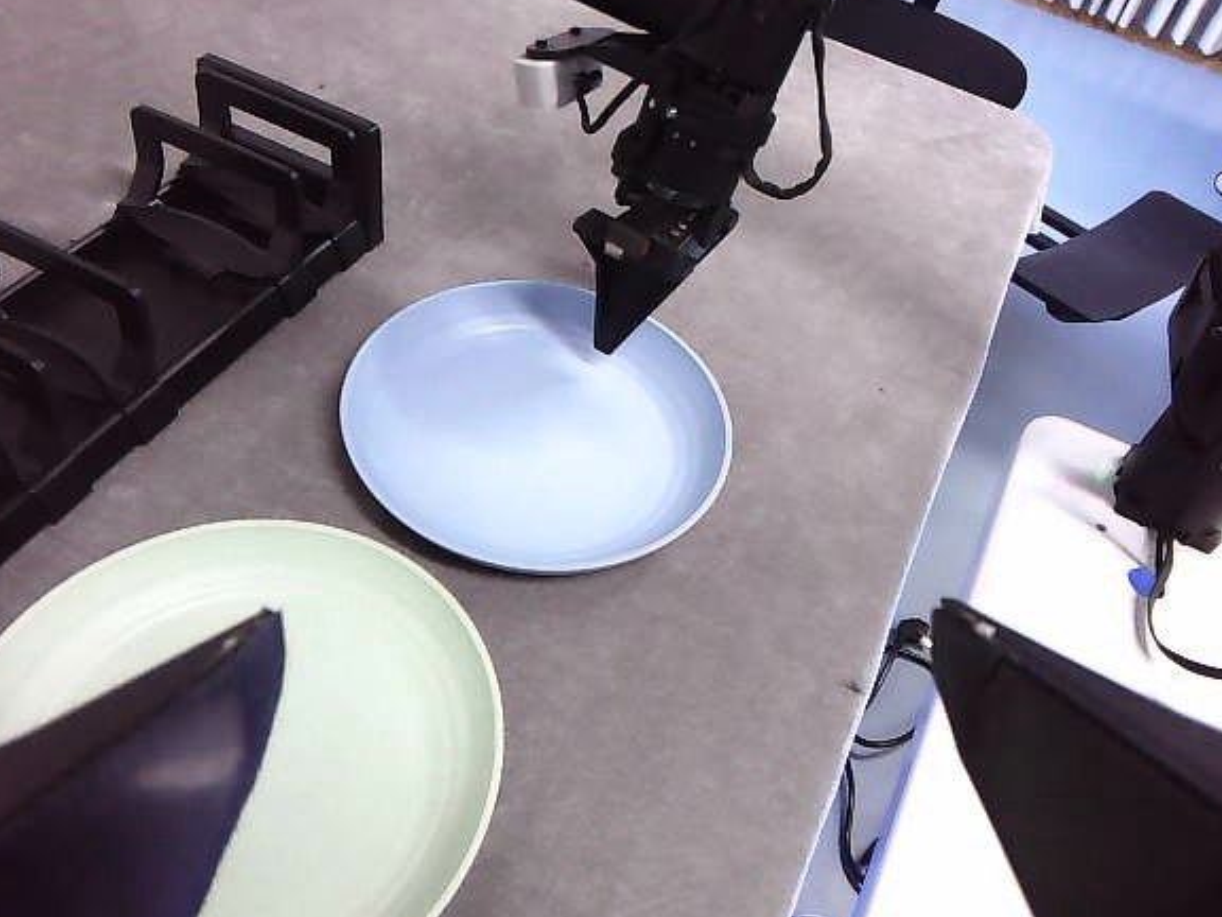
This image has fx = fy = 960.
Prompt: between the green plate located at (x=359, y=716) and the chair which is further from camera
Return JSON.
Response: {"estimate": "chair"}

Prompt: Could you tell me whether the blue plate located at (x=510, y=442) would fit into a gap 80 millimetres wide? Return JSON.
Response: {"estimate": false}

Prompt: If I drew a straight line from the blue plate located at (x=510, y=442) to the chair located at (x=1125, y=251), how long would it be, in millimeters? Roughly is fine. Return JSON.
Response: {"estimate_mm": 1200}

